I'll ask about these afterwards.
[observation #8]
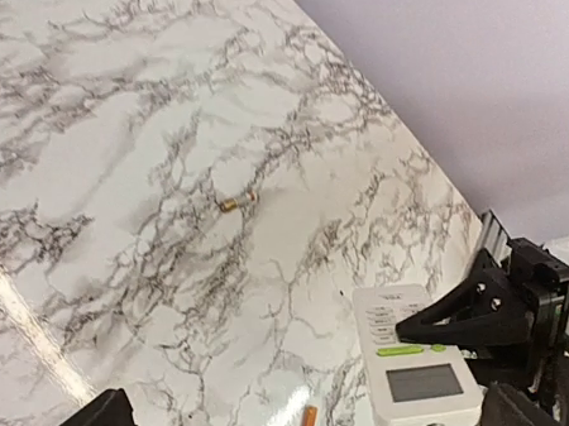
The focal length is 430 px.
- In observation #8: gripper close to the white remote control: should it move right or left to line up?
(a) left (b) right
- (b) right
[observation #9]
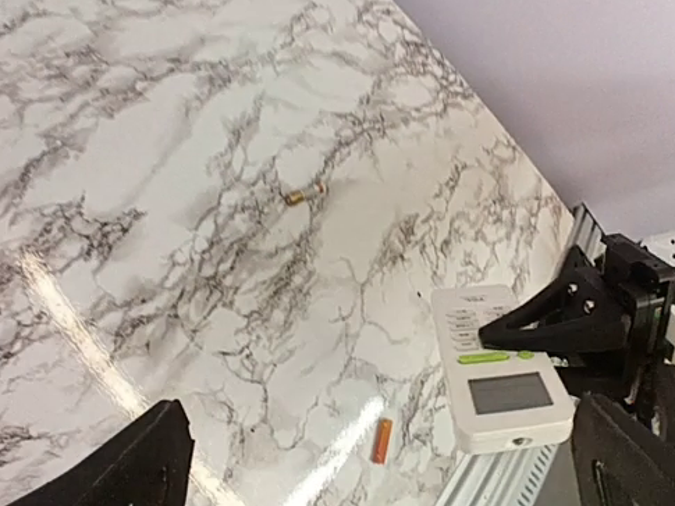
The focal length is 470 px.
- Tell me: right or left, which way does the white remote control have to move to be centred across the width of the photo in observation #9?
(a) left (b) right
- (a) left
